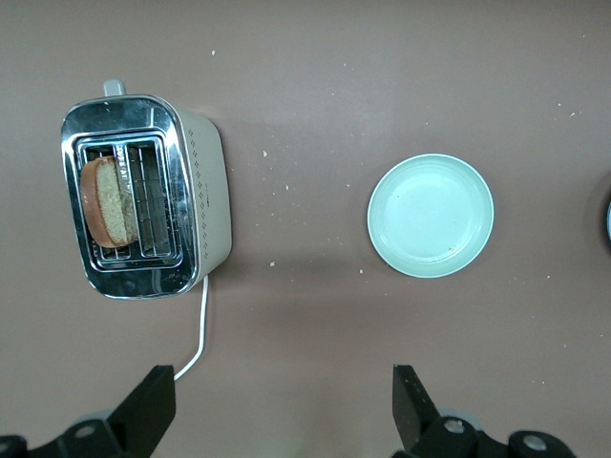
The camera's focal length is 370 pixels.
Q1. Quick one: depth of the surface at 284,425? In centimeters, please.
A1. 68.5 cm

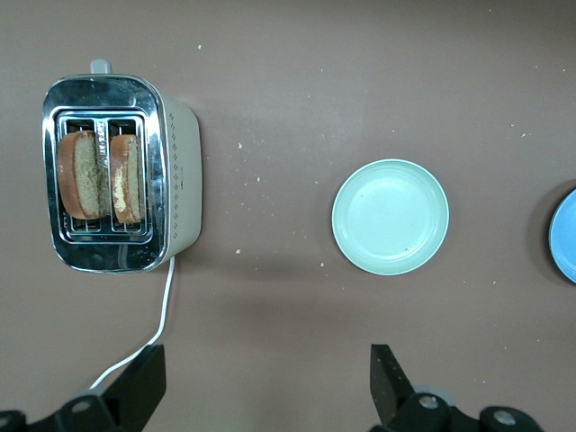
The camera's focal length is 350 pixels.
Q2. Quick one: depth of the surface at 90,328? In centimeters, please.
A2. 64.6 cm

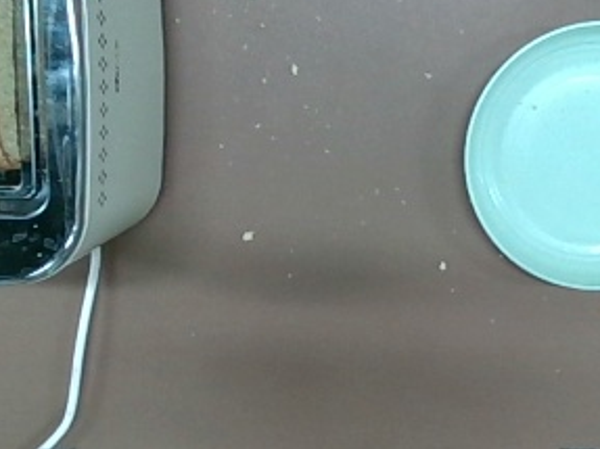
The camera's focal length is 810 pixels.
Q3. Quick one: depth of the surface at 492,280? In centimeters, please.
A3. 62.1 cm

